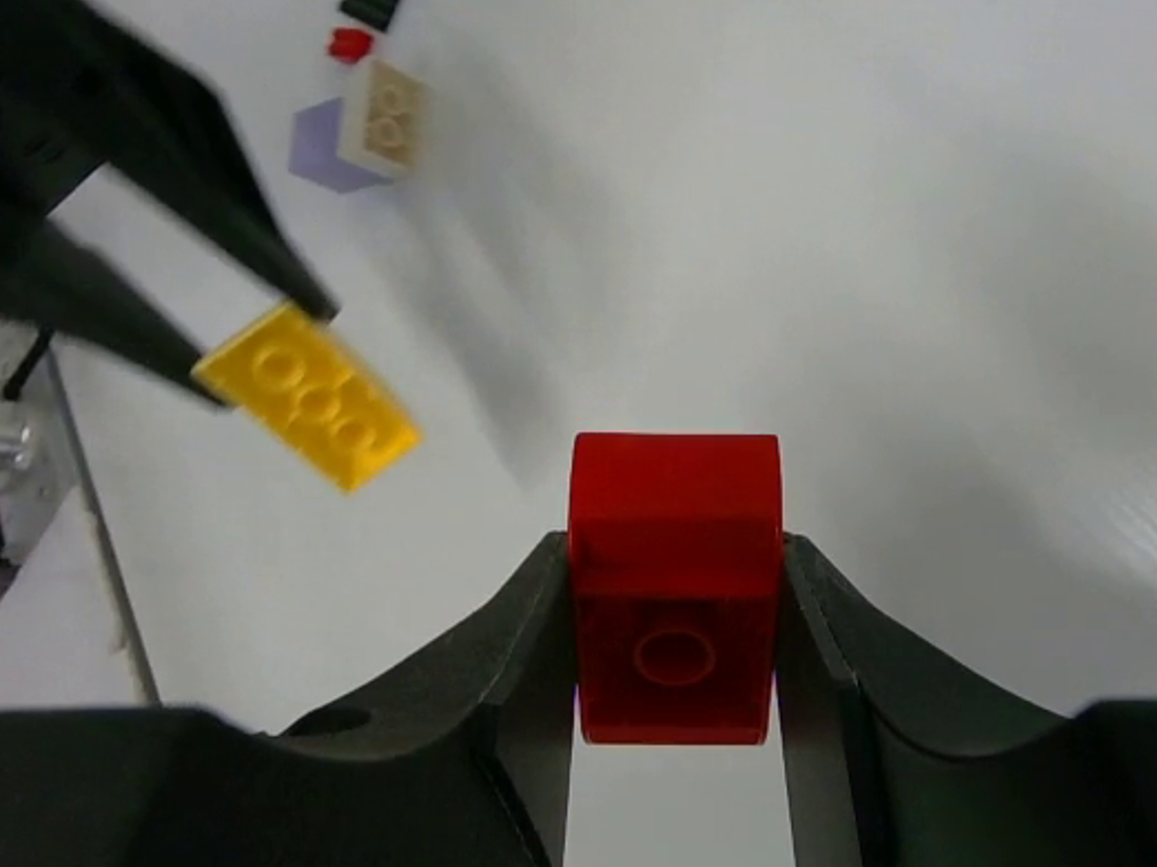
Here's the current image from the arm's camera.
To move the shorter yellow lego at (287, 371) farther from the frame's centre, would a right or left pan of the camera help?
right
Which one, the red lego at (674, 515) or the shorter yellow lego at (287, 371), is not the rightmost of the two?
the shorter yellow lego
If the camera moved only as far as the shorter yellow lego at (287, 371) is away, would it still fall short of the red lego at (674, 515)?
no
